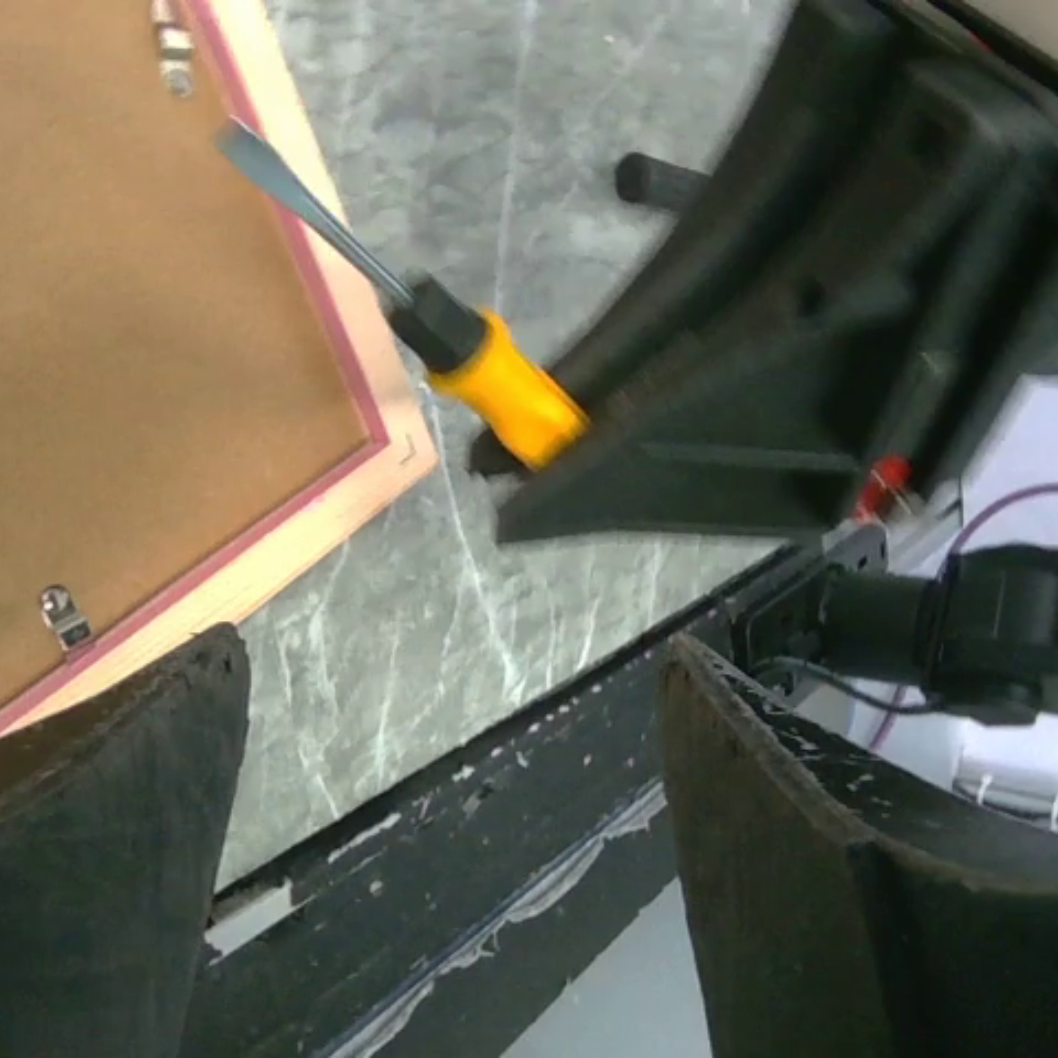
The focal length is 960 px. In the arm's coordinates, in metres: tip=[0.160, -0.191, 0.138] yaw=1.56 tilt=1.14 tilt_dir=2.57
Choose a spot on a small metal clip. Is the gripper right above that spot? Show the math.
Small metal clip: pixel (62, 616)
Where the gripper would land: (88, 600)
Offset right in the image ≈ -0.006 m
Offset up in the image ≈ -0.003 m
Image right, in the arm's axes = (cos(yaw), sin(yaw)) = (cos(1.56), sin(1.56)) = (0.011, 1.000)
Image up, in the arm's axes = (-sin(yaw), cos(yaw)) = (-1.000, 0.011)
Move = offset right × image right + offset up × image up = -0.006 × (0.011, 1.000) + (-0.003) × (-1.000, 0.011) = (0.003, -0.006) m
Target = tip + move = (0.160, -0.191) + (0.003, -0.006) = (0.163, -0.197) m
Length of the move = √(0.003² + (-0.006)²) = 0.007 m
Lined up (within 0.02 m)? 0.007 < 0.02, so yes
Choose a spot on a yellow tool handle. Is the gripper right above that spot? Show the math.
Yellow tool handle: pixel (497, 384)
Where the gripper would land: (88, 600)
Offset right in the image ≈ 0.035 m
Offset up in the image ≈ 0.046 m
Image right, in the arm's axes = (cos(yaw), sin(yaw)) = (cos(1.56), sin(1.56)) = (0.011, 1.000)
Image up, in the arm's axes = (-sin(yaw), cos(yaw)) = (-1.000, 0.011)
Move = offset right × image right + offset up × image up = 0.035 × (0.011, 1.000) + 0.046 × (-1.000, 0.011) = (-0.046, 0.036) m
Target = tip + move = (0.160, -0.191) + (-0.046, 0.036) = (0.114, -0.155) m
Length of the move = √((-0.046)² + 0.036²) = 0.058 m
Lined up (within 0.02 m)? 0.058 ≥ 0.02, so no
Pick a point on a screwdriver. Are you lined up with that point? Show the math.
Screwdriver: pixel (457, 340)
Where the gripper would land: (88, 600)
Offset right in the image ≈ 0.022 m
Offset up in the image ≈ 0.053 m
Image right, in the arm's axes = (cos(yaw), sin(yaw)) = (cos(1.56), sin(1.56)) = (0.011, 1.000)
Image up, in the arm's axes = (-sin(yaw), cos(yaw)) = (-1.000, 0.011)
Move = offset right × image right + offset up × image up = 0.022 × (0.011, 1.000) + 0.053 × (-1.000, 0.011) = (-0.053, 0.023) m
Target = tip + move = (0.160, -0.191) + (-0.053, 0.023) = (0.107, -0.168) m
Length of the move = √((-0.053)² + 0.023²) = 0.058 m
Lined up (within 0.02 m)? 0.058 ≥ 0.02, so no
